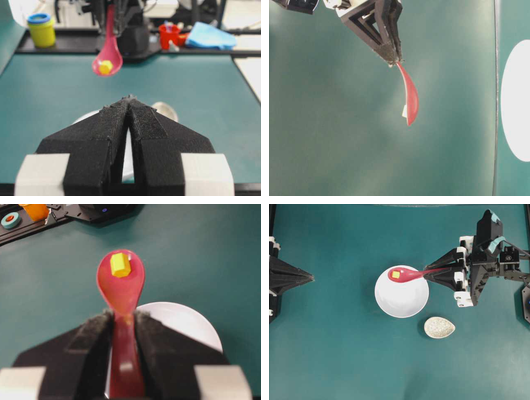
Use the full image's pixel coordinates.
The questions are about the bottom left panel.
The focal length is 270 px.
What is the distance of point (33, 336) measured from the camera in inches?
18.76

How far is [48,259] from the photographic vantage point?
587 millimetres

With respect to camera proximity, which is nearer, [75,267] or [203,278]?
[203,278]

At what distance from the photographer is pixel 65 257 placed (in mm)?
579

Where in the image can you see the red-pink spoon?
(121, 285)

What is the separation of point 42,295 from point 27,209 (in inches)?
10.05

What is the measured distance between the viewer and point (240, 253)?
1.530 ft

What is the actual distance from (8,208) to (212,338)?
2.218 ft

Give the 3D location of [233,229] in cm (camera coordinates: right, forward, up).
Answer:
(18.9, 50.3, 13.2)

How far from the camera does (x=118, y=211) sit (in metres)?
0.59

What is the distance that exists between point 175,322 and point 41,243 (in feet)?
1.33

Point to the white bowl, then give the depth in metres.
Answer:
(184, 323), 0.366 metres

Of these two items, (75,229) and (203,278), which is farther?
(75,229)

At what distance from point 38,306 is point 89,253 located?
0.15 m

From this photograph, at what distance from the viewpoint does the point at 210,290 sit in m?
0.44

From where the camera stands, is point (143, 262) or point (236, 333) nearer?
point (236, 333)

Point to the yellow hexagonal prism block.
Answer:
(120, 265)

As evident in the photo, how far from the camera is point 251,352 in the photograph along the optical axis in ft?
1.20

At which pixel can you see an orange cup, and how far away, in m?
(34,209), 0.657 m

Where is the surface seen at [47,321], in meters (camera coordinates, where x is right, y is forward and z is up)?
(-0.148, 0.487, -0.034)

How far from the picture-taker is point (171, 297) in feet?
1.47
